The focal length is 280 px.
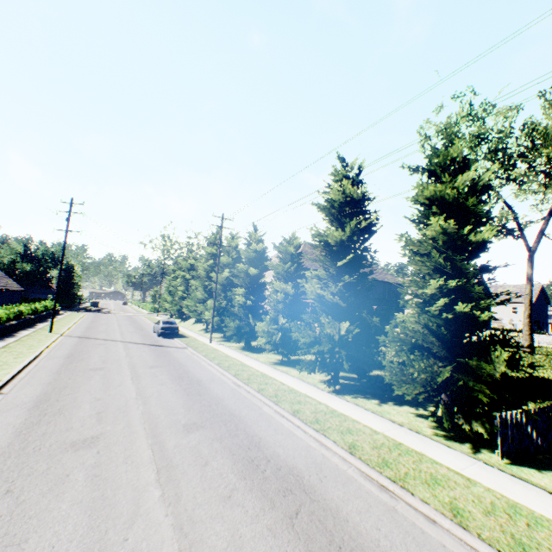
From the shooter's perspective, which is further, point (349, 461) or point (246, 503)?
point (349, 461)

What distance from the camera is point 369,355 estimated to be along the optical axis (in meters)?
12.5

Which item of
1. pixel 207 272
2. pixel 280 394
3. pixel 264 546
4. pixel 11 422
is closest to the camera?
pixel 264 546

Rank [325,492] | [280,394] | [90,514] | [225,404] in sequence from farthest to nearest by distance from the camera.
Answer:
[280,394]
[225,404]
[325,492]
[90,514]

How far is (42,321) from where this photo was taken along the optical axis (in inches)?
1249

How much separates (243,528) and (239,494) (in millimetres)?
848

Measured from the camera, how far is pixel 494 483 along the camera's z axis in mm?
6398

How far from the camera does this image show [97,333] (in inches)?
1027

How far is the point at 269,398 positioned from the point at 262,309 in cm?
1406

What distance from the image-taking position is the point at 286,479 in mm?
6105

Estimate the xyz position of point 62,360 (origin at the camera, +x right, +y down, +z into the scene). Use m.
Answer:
(-11.57, 4.61, 14.96)

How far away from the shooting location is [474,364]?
8.41m

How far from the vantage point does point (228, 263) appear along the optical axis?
93.3ft

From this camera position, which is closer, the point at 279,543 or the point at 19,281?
the point at 279,543

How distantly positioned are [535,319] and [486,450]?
68964 mm

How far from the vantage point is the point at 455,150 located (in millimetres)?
10062

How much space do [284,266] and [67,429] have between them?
1383 centimetres

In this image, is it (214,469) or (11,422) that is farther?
(11,422)

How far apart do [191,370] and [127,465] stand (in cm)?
896

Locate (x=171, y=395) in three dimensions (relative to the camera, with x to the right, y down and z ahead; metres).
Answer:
(-4.13, 4.70, 10.87)

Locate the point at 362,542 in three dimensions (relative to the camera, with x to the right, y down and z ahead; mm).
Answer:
(1440, 4435, 4586)

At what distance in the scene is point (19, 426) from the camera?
24.9ft

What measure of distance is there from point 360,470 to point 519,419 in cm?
505
